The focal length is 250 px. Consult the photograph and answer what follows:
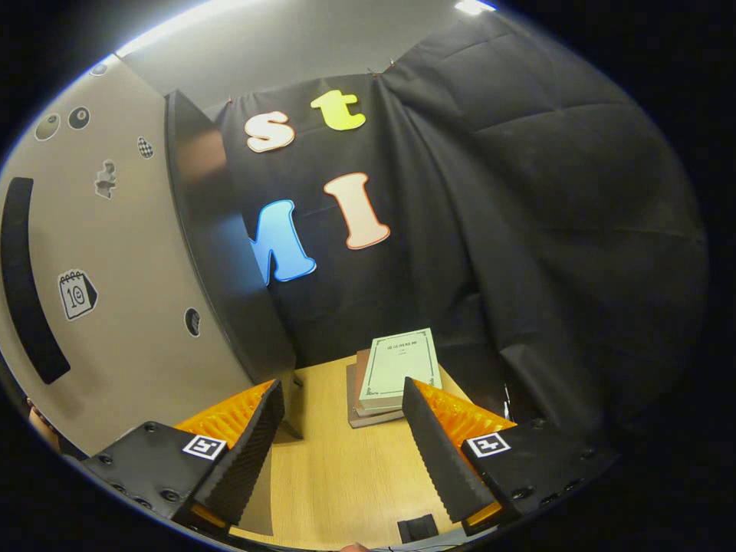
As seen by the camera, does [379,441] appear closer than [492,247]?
Yes

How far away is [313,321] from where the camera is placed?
0.78 m

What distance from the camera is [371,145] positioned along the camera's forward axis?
79.2 cm

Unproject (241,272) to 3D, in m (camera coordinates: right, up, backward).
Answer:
(-0.260, 0.009, -0.458)

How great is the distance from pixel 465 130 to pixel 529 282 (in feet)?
1.77

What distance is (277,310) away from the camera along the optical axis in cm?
75.6

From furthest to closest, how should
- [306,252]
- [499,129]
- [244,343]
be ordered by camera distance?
[306,252] > [499,129] > [244,343]

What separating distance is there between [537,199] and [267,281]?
2.747ft

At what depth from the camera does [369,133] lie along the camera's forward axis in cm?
79.2

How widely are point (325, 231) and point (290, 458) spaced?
730mm

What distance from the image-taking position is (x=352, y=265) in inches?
31.48

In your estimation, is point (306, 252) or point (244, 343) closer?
point (244, 343)

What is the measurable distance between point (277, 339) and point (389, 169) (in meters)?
0.72

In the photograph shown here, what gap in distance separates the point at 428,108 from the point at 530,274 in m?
0.70

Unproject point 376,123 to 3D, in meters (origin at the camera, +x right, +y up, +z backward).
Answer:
(0.051, 0.676, -0.792)

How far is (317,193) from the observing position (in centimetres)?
78.3

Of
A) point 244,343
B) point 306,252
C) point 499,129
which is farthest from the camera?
point 306,252

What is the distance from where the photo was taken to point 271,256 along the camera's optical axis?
752 mm

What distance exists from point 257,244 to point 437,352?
2.430 feet

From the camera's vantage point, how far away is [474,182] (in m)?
0.64

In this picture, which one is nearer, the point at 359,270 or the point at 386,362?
the point at 386,362

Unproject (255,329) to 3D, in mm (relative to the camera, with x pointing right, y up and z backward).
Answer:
(-216, -118, -432)

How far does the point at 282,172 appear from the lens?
76.2cm
